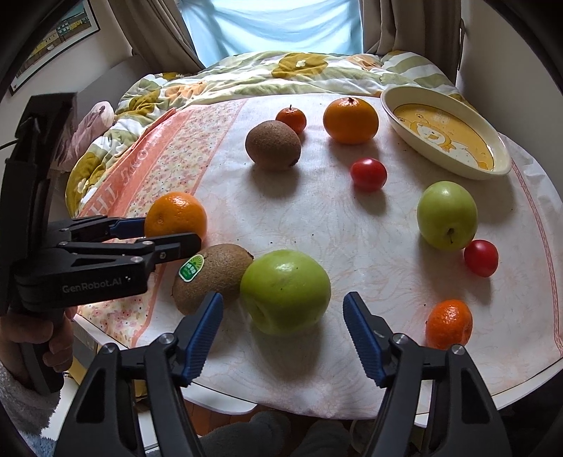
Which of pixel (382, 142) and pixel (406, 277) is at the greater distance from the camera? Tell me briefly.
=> Of pixel (382, 142) and pixel (406, 277), the more distant from the viewpoint is pixel (382, 142).
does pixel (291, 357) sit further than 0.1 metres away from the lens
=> Yes
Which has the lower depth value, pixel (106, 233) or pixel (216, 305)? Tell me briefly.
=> From the camera's viewpoint, the closer of pixel (106, 233) and pixel (216, 305) is pixel (216, 305).
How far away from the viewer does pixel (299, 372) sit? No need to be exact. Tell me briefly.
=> Relative to the camera, pixel (299, 372) sits at a depth of 0.12 metres.
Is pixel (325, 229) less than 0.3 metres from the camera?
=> Yes
